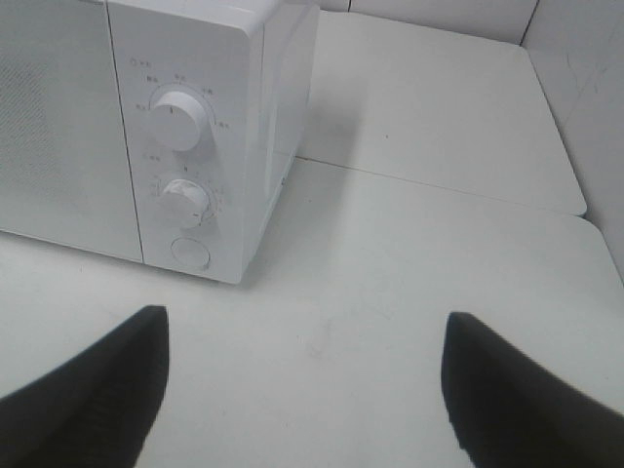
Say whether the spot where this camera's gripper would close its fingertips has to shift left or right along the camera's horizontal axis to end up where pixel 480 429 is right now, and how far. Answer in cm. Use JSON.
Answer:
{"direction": "right", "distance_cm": 3.5}

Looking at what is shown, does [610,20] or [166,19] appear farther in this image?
[610,20]

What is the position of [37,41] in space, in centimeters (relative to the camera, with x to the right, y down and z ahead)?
(-17.9, -11.3, 32.0)

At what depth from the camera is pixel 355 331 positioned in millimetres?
427

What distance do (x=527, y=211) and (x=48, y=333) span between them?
1.660 ft

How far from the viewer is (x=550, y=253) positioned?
0.521m

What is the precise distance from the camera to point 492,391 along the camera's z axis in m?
0.100

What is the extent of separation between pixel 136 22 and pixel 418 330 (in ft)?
1.071

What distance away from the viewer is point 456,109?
28.97 inches

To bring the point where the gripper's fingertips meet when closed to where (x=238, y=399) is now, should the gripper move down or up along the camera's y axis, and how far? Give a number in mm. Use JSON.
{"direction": "down", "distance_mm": 109}

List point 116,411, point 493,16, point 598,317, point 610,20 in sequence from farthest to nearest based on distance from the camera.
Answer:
point 493,16 → point 610,20 → point 598,317 → point 116,411

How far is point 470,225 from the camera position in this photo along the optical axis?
54.4cm

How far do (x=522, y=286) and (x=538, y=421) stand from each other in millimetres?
434

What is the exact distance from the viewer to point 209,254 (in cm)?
42.5

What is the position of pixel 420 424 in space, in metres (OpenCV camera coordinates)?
(0.082, 0.157, 0.370)

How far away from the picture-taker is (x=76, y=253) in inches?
18.38

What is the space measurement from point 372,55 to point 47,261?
2.042 feet

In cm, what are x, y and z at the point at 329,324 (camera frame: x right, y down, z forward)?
(1.5, 9.6, 43.2)

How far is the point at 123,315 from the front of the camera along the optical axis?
1.385 ft

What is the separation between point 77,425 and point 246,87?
0.276 metres

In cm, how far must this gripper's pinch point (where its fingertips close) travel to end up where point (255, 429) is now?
27.1

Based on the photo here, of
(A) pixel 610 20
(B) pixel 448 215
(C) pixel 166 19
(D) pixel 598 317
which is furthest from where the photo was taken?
(A) pixel 610 20

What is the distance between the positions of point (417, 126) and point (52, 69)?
0.486 m

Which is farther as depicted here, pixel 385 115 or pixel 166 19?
pixel 385 115

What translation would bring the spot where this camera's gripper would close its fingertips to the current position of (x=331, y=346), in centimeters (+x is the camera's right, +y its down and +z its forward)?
(1.6, 8.0, 29.4)

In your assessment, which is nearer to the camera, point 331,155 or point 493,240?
point 493,240

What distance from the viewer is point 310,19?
505 mm
